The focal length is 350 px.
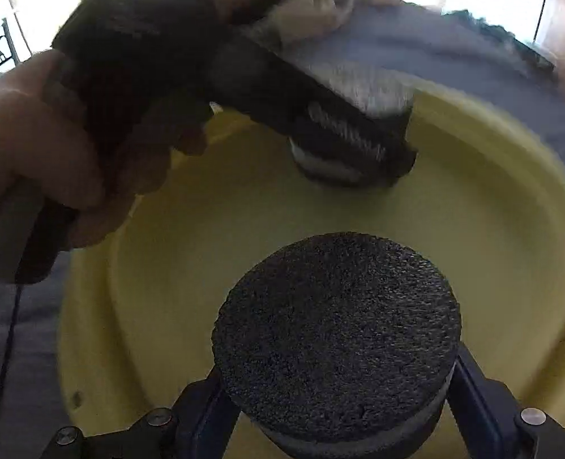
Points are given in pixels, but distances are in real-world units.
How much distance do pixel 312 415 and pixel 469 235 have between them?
0.145 metres

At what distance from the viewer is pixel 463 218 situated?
0.590 feet

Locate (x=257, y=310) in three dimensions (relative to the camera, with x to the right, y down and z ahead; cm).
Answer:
(-0.7, 2.2, 9.6)

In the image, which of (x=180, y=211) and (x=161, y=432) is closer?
(x=161, y=432)

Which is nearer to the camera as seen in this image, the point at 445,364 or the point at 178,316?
the point at 445,364

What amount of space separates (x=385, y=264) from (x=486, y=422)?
0.052 meters

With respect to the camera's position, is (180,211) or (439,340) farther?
(180,211)

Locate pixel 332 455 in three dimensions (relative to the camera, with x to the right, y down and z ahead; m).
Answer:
(0.010, 0.056, 0.073)

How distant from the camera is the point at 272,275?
0.105 metres

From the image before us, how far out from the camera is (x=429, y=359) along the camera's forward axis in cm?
7.4

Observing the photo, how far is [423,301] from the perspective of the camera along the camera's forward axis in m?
0.085

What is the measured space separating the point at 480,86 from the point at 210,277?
1.187 feet

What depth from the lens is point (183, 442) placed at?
6.9 cm

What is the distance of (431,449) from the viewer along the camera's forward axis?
0.331 ft

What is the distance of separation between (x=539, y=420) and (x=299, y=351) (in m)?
0.063

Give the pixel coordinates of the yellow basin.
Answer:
(538, 209)

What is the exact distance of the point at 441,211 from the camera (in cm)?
18.6

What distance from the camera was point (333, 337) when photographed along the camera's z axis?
84mm
